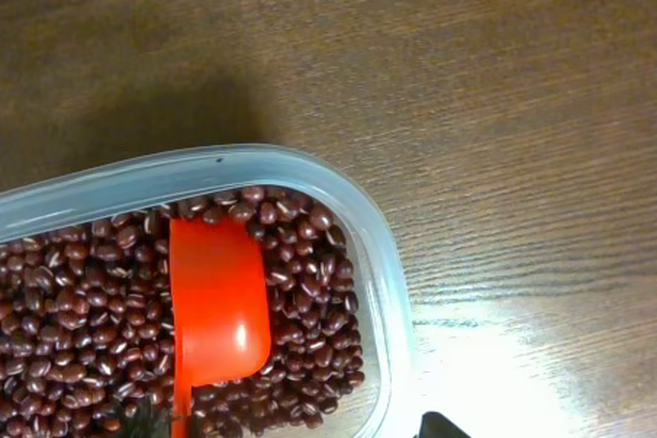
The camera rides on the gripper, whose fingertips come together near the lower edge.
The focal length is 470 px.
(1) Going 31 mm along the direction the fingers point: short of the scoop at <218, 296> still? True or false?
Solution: True.
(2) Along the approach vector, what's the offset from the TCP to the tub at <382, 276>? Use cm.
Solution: 4.9 cm.
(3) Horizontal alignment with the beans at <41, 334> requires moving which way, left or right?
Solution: Left.
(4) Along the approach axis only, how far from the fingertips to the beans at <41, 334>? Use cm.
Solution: 5.7 cm.
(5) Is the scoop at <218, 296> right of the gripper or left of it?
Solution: Left.
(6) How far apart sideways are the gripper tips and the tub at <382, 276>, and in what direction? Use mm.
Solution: 24 mm to the right.
